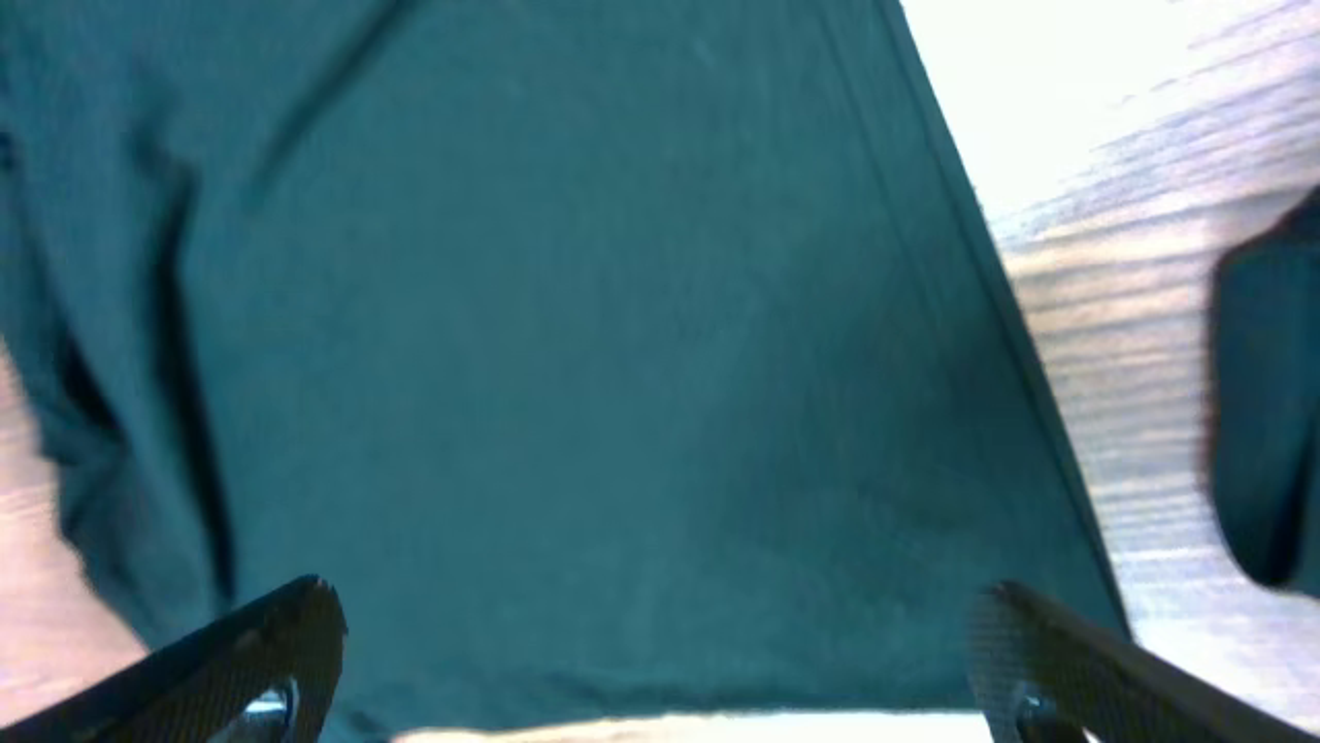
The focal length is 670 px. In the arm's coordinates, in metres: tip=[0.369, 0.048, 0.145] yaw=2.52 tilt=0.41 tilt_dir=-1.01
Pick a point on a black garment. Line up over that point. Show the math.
Black garment: pixel (1267, 302)
Going straight down, the gripper lands at: (823, 358)
Offset right in the image: about 0.114 m
Offset up in the image: about 0.029 m
Image right, in the arm's axes = (cos(yaw), sin(yaw)) = (cos(2.52), sin(2.52)) = (-0.813, 0.582)
Image up, in the arm's axes = (-sin(yaw), cos(yaw)) = (-0.582, -0.813)
Move = offset right * image right + offset up * image up = 0.114 * (-0.813, 0.582) + 0.029 * (-0.582, -0.813) = (-0.110, 0.043) m
Goal = tip + move = (0.369, 0.048) + (-0.110, 0.043) = (0.259, 0.091) m
Length of the move = sqrt((-0.110)^2 + 0.043^2) = 0.118 m
Lined up before the move (within 0.02 m)? 0.118 >= 0.02, so no
